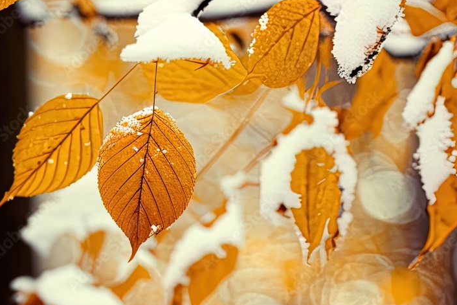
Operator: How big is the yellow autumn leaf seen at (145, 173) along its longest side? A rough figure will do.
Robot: roughly 3 inches
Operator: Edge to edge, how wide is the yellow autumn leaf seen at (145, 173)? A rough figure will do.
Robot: roughly 2 inches
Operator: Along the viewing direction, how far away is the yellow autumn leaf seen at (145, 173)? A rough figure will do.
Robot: roughly 10 inches
